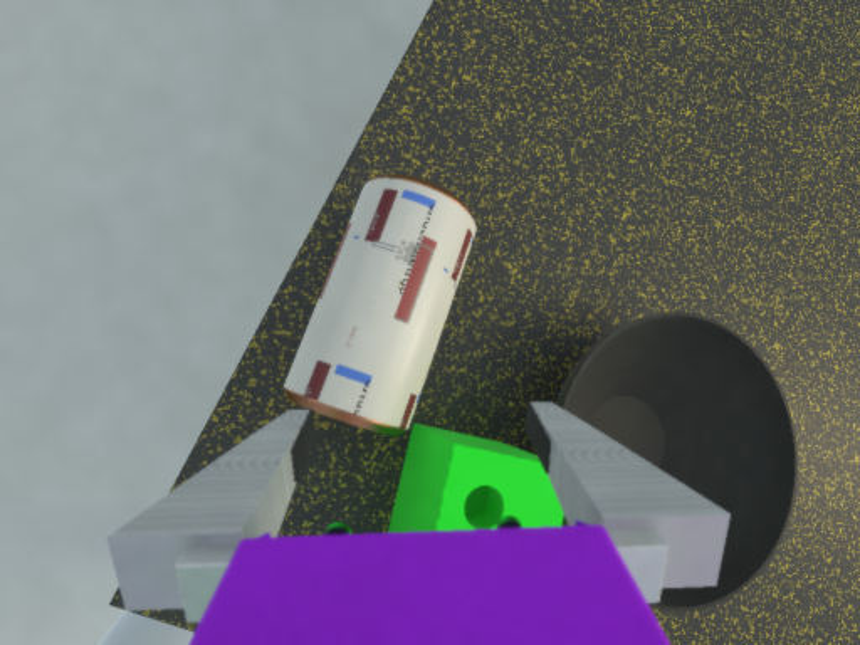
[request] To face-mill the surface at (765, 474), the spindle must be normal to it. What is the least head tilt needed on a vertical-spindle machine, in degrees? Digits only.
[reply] 61
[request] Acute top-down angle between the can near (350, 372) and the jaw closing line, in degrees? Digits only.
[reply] 69
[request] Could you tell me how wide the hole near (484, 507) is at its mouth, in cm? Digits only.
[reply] 1.9
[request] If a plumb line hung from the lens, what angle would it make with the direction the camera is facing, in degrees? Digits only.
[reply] 16
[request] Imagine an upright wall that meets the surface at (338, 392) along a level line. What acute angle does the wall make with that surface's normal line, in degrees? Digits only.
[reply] 16
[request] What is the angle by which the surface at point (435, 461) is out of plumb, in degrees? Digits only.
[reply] 0
